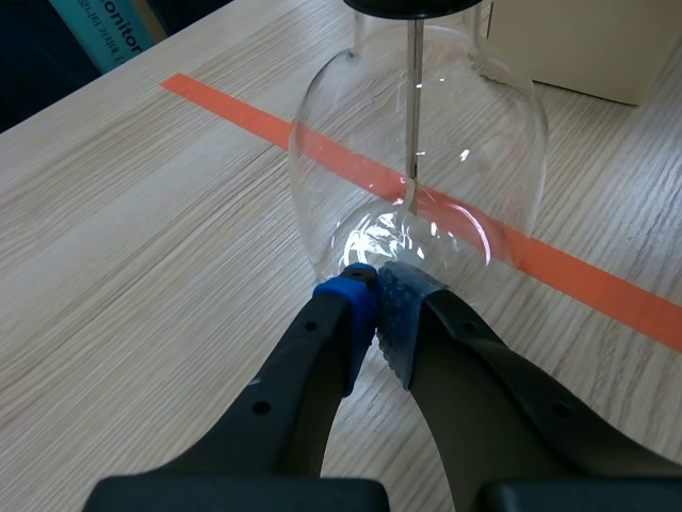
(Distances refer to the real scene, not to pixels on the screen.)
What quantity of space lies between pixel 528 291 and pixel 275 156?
0.160m

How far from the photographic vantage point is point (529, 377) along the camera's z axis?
74 mm

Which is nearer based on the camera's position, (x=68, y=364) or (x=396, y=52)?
(x=396, y=52)

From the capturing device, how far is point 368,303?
0.115 meters

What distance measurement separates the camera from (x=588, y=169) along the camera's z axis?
8.40 inches

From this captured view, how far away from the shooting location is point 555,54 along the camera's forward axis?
0.796 ft

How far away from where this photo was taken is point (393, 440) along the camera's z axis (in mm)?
151

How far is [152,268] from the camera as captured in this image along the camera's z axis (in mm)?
214

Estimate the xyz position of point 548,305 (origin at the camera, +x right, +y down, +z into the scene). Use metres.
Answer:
(0.084, 0.017, 0.173)

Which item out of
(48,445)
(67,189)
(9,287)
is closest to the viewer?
(48,445)

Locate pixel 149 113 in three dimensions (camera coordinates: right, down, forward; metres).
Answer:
(-0.141, -0.110, 0.301)

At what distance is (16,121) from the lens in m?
0.351

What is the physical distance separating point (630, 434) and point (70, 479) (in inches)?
8.06

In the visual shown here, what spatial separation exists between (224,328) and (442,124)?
0.127 metres

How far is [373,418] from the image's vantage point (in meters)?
0.157

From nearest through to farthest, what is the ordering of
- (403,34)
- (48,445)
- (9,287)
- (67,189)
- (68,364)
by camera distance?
(403,34), (48,445), (68,364), (9,287), (67,189)

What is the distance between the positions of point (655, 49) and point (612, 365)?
0.170m

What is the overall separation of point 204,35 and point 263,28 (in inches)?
2.13

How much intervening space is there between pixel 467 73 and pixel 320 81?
0.044 m

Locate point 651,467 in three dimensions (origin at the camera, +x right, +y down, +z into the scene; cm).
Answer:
(4.1, 2.7, 5.5)

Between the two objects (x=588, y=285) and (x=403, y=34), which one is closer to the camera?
(x=403, y=34)

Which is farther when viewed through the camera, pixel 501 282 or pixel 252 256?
pixel 252 256

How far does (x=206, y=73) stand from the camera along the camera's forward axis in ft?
1.057
